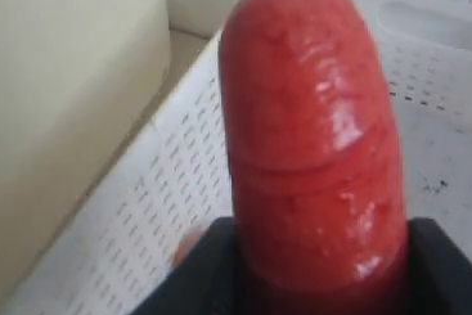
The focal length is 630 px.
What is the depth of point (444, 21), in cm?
29.1
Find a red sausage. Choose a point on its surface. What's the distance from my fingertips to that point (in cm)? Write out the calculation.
Where the fingertips would meet: at (328, 265), depth ≈ 12.0 cm
Red sausage: at (315, 165), depth ≈ 8.7 cm
Forward = object depth − fingertip depth = 8.7 − 12.0 = -3.3 cm
Right of the fingertips ≈ -0.2 cm
Down from the fingertips ≈ -2.3 cm
Total distance = √(forward² + right² + down²) = √((-3.3)² + (-0.2)² + (-2.3)²) = 4.0 cm
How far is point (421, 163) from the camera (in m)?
0.306
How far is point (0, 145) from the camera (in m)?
0.214
